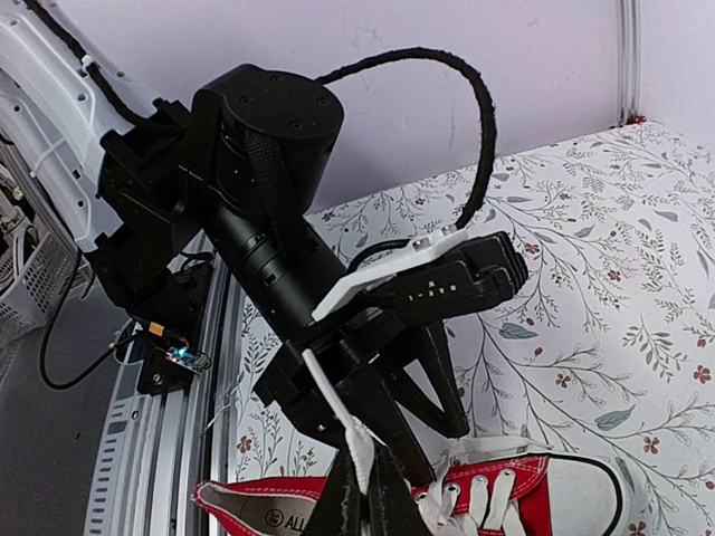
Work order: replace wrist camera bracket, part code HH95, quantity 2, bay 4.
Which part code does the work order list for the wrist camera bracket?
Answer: HH95
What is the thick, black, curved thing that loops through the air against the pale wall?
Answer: A cable
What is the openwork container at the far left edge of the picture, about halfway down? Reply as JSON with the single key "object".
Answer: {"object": "white plastic basket"}
Which of the point at (454,332) or the shoe @ (503,508) is the shorter distance from the camera?
Answer: the shoe @ (503,508)
depth from camera for the point at (673,370)
(Unit: millimetres)
Answer: around 220 millimetres
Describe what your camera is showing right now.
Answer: A black and white robot arm with a gripper reaches down to a red and white lace-up sneaker on a surface covered in a floral pattern, with the tip of another gripper at the bottom edge holding a white lace.
